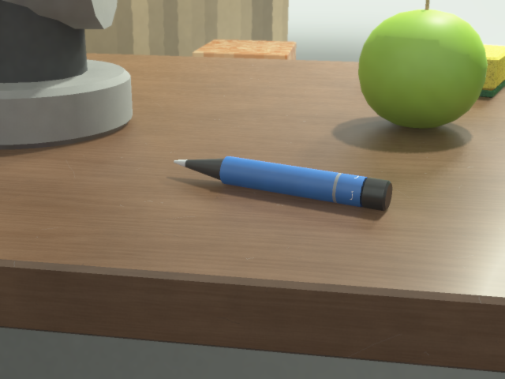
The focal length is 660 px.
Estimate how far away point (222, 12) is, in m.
5.220
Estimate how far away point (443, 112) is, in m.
0.419
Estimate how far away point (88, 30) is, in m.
4.249
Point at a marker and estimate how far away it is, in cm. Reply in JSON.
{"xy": [297, 181], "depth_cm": 31.0}
